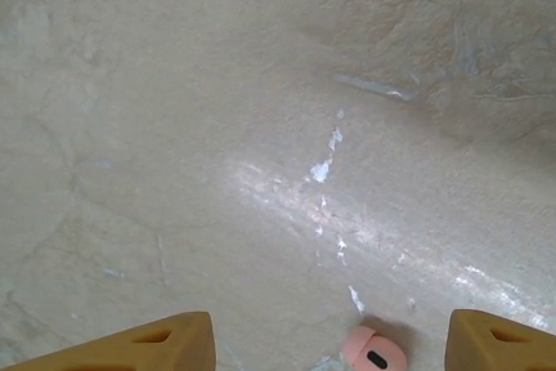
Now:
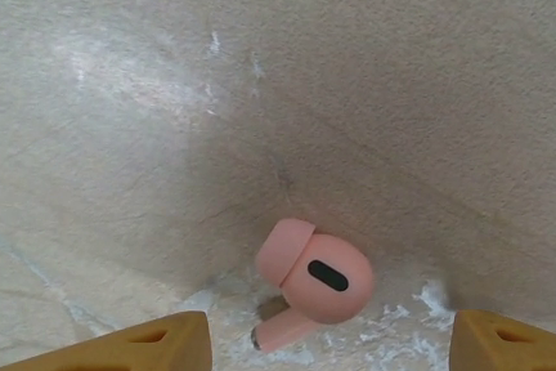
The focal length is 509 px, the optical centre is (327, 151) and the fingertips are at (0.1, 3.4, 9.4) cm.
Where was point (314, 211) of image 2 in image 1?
[376, 321]
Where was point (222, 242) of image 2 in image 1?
[326, 338]
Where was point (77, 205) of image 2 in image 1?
[250, 312]
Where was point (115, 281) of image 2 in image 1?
[269, 358]
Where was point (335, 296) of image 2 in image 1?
out of view
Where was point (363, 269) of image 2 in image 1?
[400, 359]
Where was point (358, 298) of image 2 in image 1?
out of view
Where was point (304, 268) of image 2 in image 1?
[365, 355]
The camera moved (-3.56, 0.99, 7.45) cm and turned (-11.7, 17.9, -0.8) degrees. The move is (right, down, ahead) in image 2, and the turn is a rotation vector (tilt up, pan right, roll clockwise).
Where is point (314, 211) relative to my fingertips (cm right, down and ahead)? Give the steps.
Same point in image 1: (376, 321)
Lens distortion: small
With the camera's turn undone = (376, 321) rotated by (11.7, -17.9, 0.8) degrees = (214, 212)
Shift in x = 214 - 314 = -100 px
Pixels from centre = 214 - 327 = -113 px
Depth = (focal length * move right - pixels from centre * move ahead) / shift = (509 * (-3.56) - (-113) * 7.45) / (-100) = (-1812.04 - (-841.85)) / (-100) = -970.19 / (-100) = 9.7 cm
Right of the camera = (x - centre x) * depth / focal length = (314 - 327) * 9.7 / 509 = -0.2 cm
Down from the camera = (y - centre y) * depth / focal length = (211 - 151) * 9.7 / 509 = 1.1 cm
From the fingertips = (right, down, depth) - fingertips = (-0.2, 1.1, 9.7) - (0.1, 3.4, 9.4) = (-0.3, -2.3, 0.3) cm
If I closed now, would that point be between the fingertips? no
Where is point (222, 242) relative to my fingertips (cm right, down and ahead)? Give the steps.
Same point in image 1: (326, 338)
Lens distortion: small
With the camera's turn undone = (326, 338) rotated by (11.7, -17.9, 0.8) degrees = (163, 231)
Shift in x = 163 - 222 = -59 px
Pixels from centre = 163 - 327 = -164 px
Depth = (focal length * move right - pixels from centre * move ahead) / shift = (509 * (-3.56) - (-164) * 7.45) / (-59) = (-1812.04 - (-1221.8)) / (-59) = -590.24 / (-59) = 10.0 cm
Right of the camera = (x - centre x) * depth / focal length = (222 - 327) * 10.0 / 509 = -2.1 cm
Down from the camera = (y - centre y) * depth / focal length = (242 - 151) * 10.0 / 509 = 1.8 cm
From the fingertips = (right, down, depth) - fingertips = (-2.1, 1.8, 10.0) - (0.1, 3.4, 9.4) = (-2.2, -1.6, 0.6) cm
If I closed now, would that point be between the fingertips? maybe
